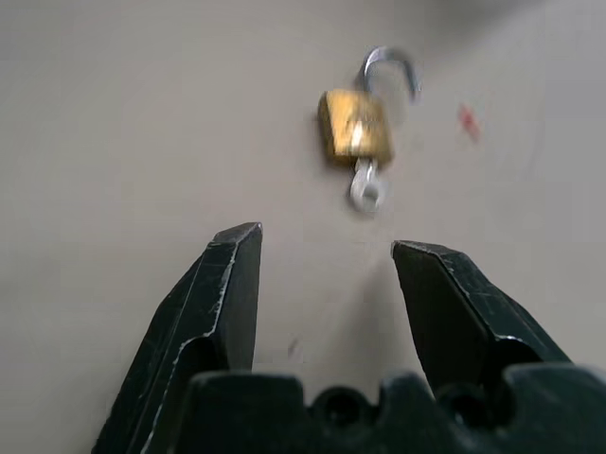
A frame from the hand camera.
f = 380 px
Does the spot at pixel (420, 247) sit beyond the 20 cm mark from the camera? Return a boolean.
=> False
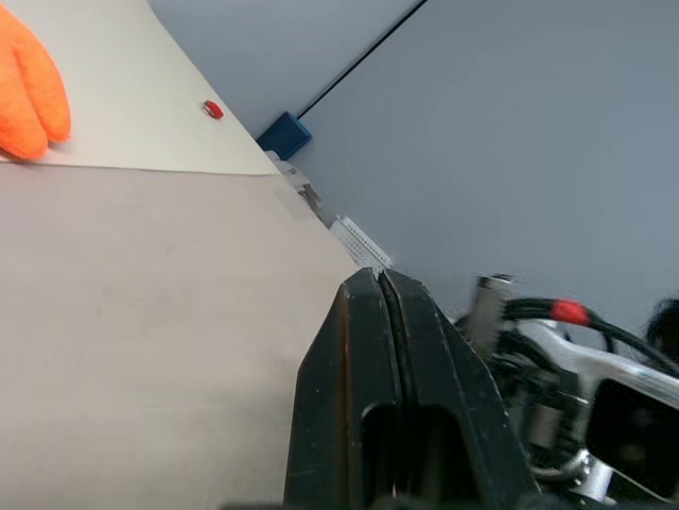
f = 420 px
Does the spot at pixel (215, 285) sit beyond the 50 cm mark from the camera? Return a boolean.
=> False
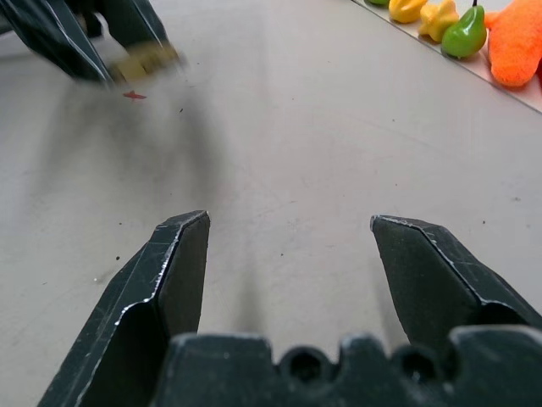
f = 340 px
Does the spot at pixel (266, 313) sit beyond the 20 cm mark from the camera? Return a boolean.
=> False
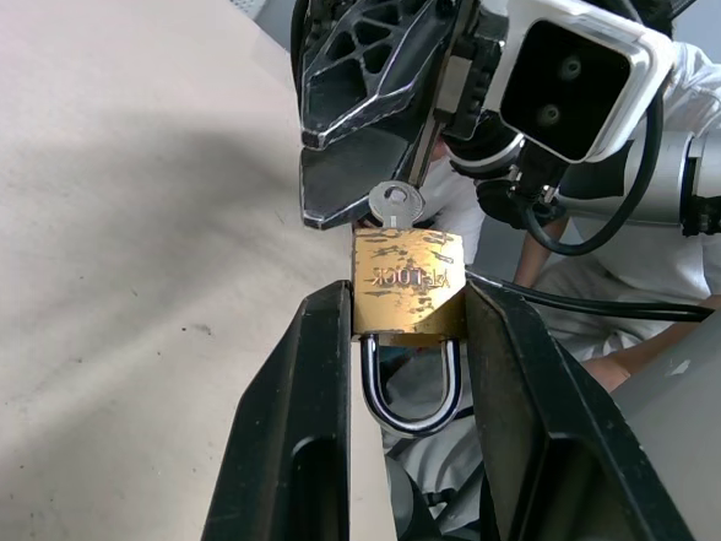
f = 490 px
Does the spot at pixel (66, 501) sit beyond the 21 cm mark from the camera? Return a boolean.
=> False
